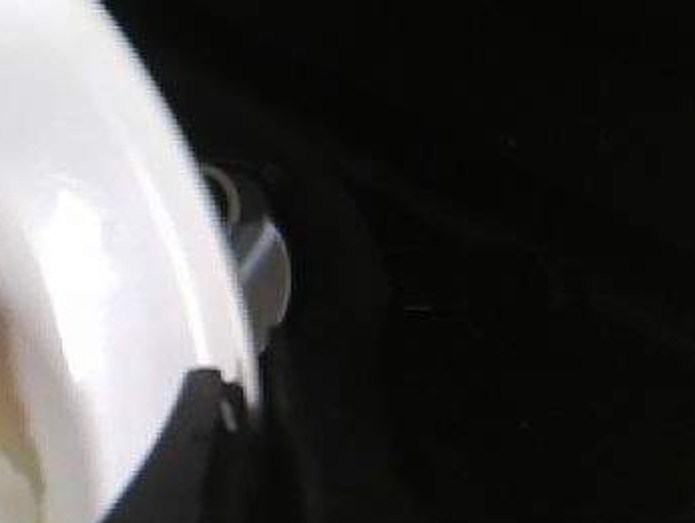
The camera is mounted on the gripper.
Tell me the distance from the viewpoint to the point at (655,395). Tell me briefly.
About 19.5 cm from the camera.
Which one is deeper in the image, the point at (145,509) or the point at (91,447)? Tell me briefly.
Looks like the point at (91,447).
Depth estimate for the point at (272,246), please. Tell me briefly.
18.5 cm, roughly.
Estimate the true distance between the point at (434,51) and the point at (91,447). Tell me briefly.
Roughly 10.7 cm in a straight line.
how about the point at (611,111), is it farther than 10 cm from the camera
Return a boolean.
True
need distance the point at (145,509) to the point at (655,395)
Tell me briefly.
roughly 13.4 cm
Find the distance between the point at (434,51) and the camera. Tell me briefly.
Around 19.9 cm.
